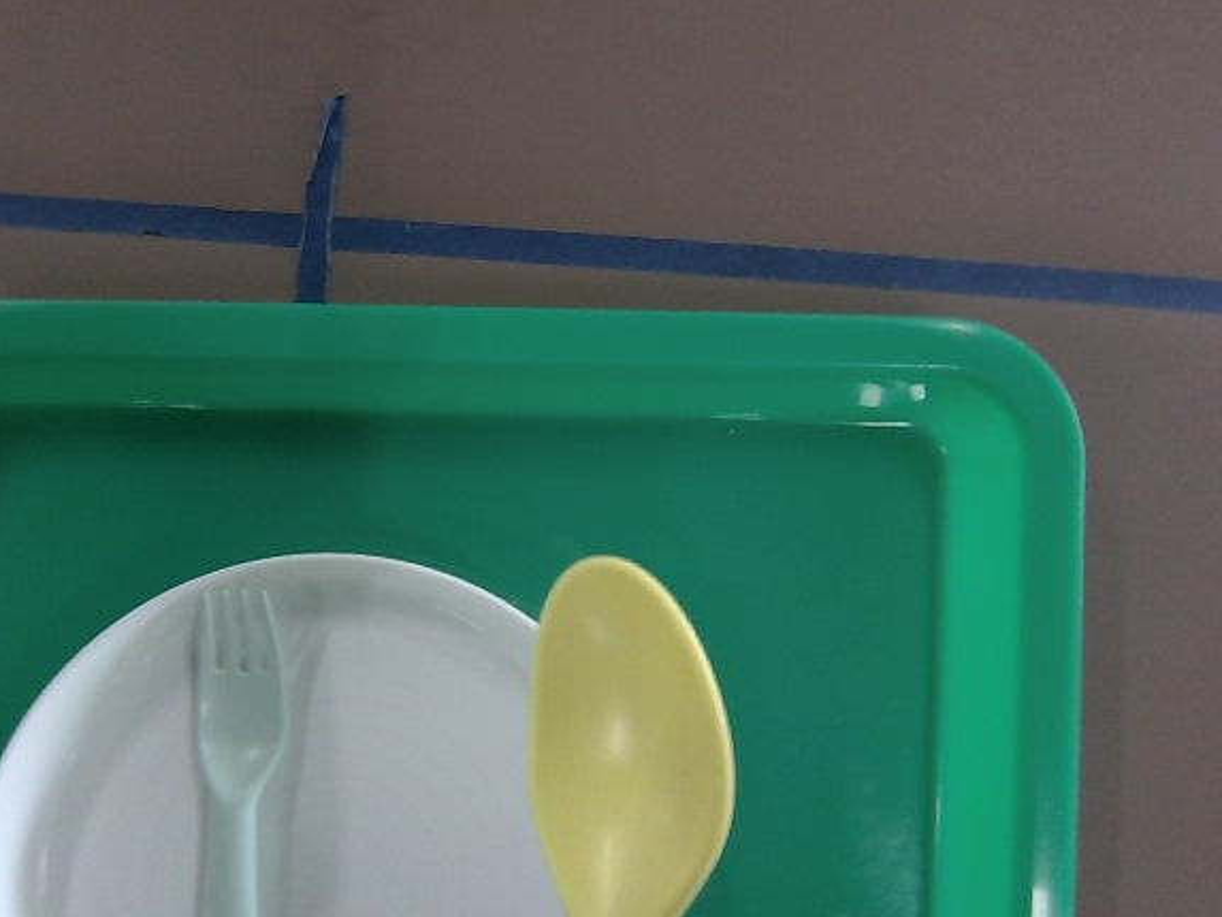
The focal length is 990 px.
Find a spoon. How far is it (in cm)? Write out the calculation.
Position in the image: (632, 755)
Edges: (532, 779), (732, 779)
Span in the image = 732 - 532 = 200 px
Physical span ~ 3.2 cm
Depth = focal length * physical span / span in the image = 990 * 3.2 / 200 = 15.8 cm
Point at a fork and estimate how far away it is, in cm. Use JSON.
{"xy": [244, 709], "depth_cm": 26.7}
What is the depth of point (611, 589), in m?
0.166
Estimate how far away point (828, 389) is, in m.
0.265
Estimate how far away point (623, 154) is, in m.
0.285
